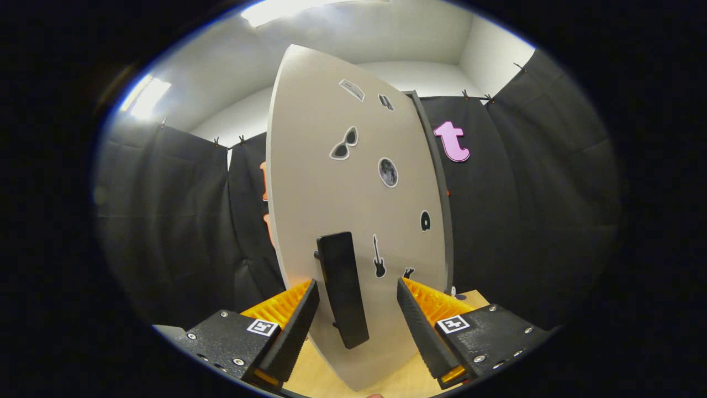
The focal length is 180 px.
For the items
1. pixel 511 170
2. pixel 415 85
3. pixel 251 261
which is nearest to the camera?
pixel 511 170

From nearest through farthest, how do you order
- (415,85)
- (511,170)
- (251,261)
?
1. (511,170)
2. (251,261)
3. (415,85)

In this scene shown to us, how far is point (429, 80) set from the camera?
1.24 meters

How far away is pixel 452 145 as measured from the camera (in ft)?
2.89

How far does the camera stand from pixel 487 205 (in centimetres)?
82.0

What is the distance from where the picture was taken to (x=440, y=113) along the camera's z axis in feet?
2.96

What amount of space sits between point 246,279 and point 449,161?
1510 mm

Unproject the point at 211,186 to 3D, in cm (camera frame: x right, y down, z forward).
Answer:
(-97.2, -15.5, 91.2)

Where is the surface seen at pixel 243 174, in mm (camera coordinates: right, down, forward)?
(-774, -248, 1041)

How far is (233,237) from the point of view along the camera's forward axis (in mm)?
994

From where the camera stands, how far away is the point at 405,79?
50.53 inches

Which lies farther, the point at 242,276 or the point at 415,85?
the point at 415,85

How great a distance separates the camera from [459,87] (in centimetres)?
118.9

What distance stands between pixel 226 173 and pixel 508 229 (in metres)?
1.89

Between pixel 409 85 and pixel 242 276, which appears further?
pixel 409 85

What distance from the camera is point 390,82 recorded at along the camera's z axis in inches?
51.30

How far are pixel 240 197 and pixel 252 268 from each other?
1.821ft

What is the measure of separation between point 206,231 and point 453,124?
1.69m

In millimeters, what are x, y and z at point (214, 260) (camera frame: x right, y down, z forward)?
(-891, 386, 810)

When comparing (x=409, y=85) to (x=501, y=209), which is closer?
(x=501, y=209)

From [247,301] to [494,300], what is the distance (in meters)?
1.62

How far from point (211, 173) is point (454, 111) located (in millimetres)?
1659

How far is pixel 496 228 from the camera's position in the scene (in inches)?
31.37
